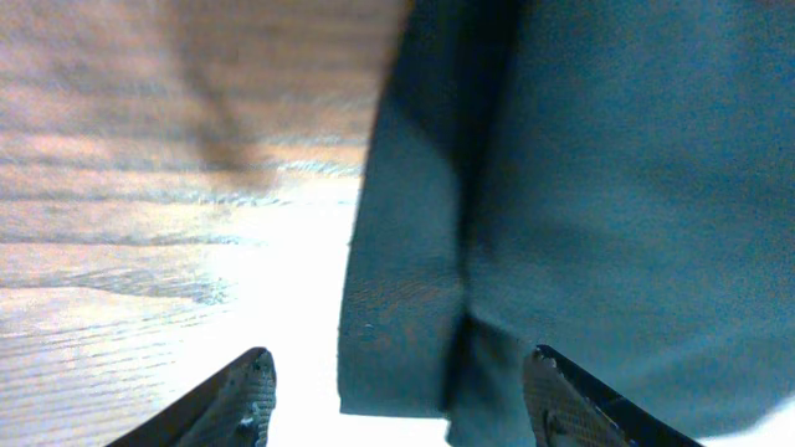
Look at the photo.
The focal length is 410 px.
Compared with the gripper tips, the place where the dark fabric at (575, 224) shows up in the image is higher.
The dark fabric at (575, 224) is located 4 inches from the end effector's fingertips.
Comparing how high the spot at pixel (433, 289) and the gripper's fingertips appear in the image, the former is higher.
